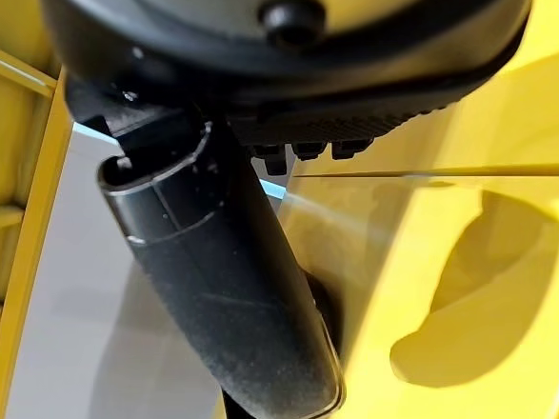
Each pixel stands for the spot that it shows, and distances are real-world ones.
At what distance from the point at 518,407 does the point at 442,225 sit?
7.6 cm

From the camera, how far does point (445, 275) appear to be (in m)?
0.131

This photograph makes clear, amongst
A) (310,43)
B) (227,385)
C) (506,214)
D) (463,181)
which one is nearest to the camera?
(310,43)

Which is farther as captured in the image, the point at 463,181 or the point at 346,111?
the point at 463,181

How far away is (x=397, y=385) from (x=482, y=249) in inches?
2.99

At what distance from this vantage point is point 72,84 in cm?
5.4

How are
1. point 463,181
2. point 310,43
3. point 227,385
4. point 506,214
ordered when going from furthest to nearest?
point 463,181, point 506,214, point 227,385, point 310,43

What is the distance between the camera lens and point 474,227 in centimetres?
12.4

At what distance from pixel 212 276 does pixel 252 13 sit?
0.049 meters

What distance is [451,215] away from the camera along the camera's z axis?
0.137 m

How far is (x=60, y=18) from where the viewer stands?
0.046m

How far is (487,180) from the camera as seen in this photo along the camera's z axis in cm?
12.6

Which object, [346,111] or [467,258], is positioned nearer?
[346,111]

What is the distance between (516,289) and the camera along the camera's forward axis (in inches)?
3.96

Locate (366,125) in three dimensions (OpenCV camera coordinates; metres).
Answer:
(0.020, -0.019, 0.066)

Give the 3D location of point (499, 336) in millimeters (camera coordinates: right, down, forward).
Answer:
(78, 45, 101)

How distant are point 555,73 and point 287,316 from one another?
136 mm

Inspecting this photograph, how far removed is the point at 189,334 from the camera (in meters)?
0.072

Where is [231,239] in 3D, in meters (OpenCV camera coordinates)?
(-0.010, 0.006, 0.062)

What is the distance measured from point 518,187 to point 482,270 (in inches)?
1.37

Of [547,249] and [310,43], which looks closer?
[310,43]

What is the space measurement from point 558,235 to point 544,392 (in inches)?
1.90

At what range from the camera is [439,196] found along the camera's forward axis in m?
0.148
